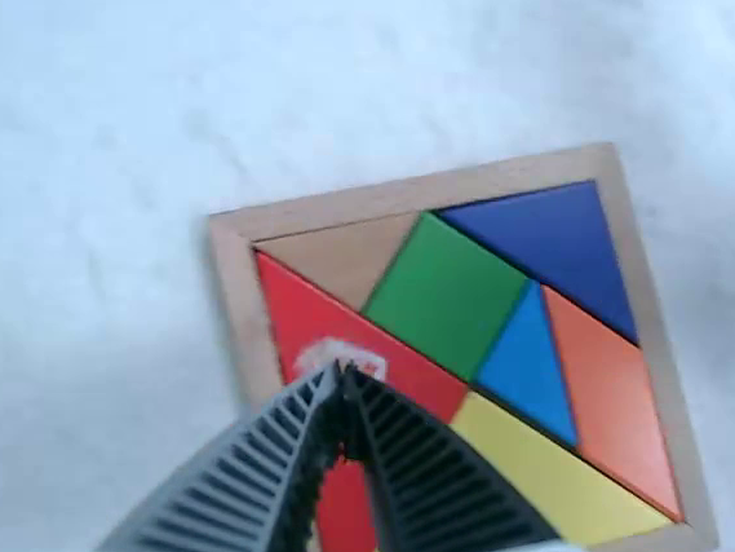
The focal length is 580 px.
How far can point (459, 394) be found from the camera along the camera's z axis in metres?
0.158

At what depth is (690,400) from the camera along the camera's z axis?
0.175 m

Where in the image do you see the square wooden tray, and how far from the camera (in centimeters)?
(231, 305), 15.6 centimeters

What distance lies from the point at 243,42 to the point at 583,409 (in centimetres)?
14.4

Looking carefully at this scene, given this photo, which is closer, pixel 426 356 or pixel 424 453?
pixel 424 453

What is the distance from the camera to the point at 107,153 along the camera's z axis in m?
0.166

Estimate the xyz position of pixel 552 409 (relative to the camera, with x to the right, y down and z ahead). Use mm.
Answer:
(51, 37, 160)

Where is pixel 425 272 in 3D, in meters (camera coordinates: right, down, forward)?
(0.016, -0.001, 0.160)

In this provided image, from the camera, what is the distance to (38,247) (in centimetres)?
16.2

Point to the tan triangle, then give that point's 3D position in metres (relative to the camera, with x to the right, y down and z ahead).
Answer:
(336, 256), at (-0.008, -0.005, 0.159)

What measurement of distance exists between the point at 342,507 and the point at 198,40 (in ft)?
0.454

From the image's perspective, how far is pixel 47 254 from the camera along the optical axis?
0.530 ft

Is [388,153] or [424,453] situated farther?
[388,153]

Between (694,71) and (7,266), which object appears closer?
(7,266)

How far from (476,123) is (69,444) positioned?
0.480 ft

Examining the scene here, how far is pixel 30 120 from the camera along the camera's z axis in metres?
0.165

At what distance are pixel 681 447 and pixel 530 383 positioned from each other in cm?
4.8

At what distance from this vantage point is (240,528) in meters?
0.083

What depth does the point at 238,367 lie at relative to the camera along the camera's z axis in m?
0.163
